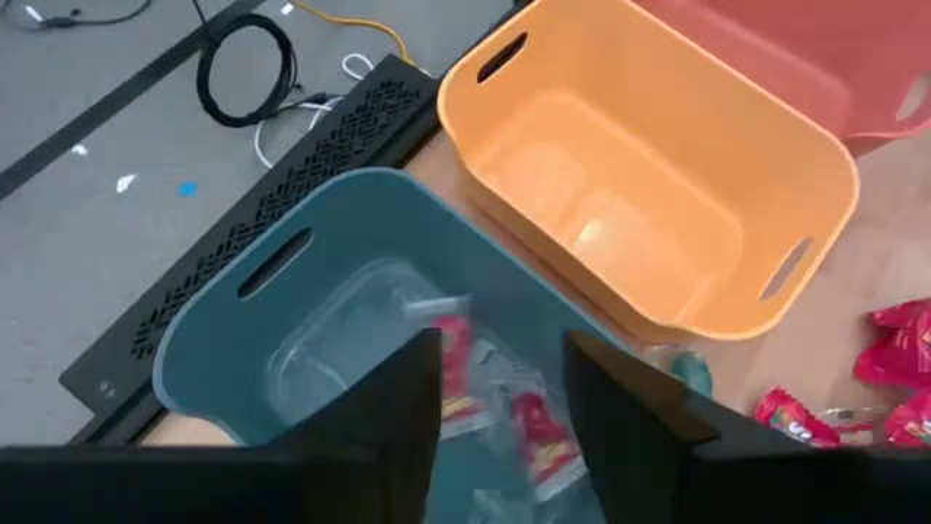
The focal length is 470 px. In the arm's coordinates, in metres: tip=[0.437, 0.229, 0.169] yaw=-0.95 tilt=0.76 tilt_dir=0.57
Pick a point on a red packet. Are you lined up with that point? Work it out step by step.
Red packet: at (550, 451)
Spot straight below the gripper: (474, 419)
Offset right in the image ≈ 0.041 m
Offset up in the image ≈ -0.016 m
Image right, in the arm's axes = (cos(yaw), sin(yaw)) = (cos(-0.95), sin(-0.95)) = (0.582, -0.813)
Image up, in the arm's axes = (-sin(yaw), cos(yaw)) = (0.813, 0.582)
Move = offset right · image right + offset up · image up = 0.041 · (0.582, -0.813) + (-0.016) · (0.813, 0.582) = (0.011, -0.043) m
Target = tip + move = (0.437, 0.229) + (0.011, -0.043) = (0.448, 0.186) m
Distance to move = √(0.011² + (-0.043)²) = 0.044 m
Lined up (within 0.02 m)? 0.044 ≥ 0.02, so no
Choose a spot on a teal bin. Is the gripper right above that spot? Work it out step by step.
Teal bin: at (293, 322)
Spot straight below the gripper: (474, 419)
Offset right in the image ≈ -0.102 m
Offset up in the image ≈ 0.051 m
Image right, in the arm's axes = (cos(yaw), sin(yaw)) = (cos(-0.95), sin(-0.95)) = (0.582, -0.813)
Image up, in the arm's axes = (-sin(yaw), cos(yaw)) = (0.813, 0.582)
Move = offset right · image right + offset up · image up = -0.102 · (0.582, -0.813) + 0.051 · (0.813, 0.582) = (-0.018, 0.113) m
Target = tip + move = (0.437, 0.229) + (-0.018, 0.113) = (0.419, 0.342) m
Distance to move = √((-0.018)² + 0.113²) = 0.114 m
Lined up (within 0.02 m)? 0.114 ≥ 0.02, so no
